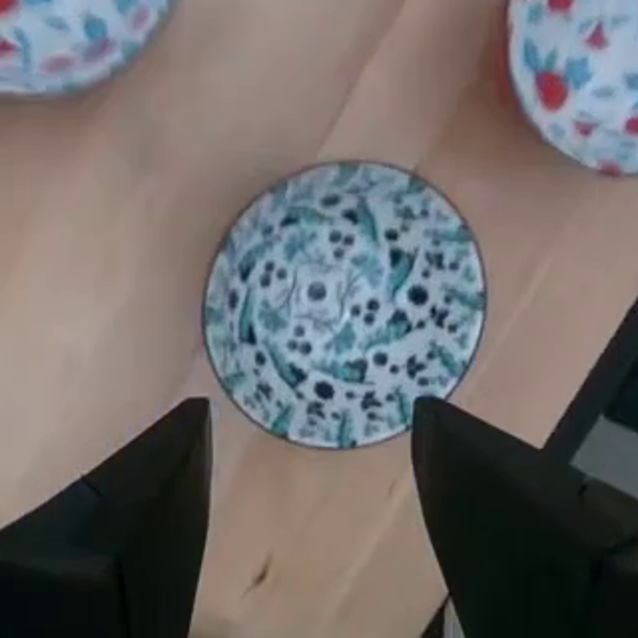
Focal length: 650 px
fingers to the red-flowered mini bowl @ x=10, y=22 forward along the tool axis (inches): 7.3
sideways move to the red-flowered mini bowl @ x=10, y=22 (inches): 4.3 left
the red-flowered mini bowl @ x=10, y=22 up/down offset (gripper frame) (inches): 3.1 up
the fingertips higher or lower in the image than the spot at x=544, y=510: higher
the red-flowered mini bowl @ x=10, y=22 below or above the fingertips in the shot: above
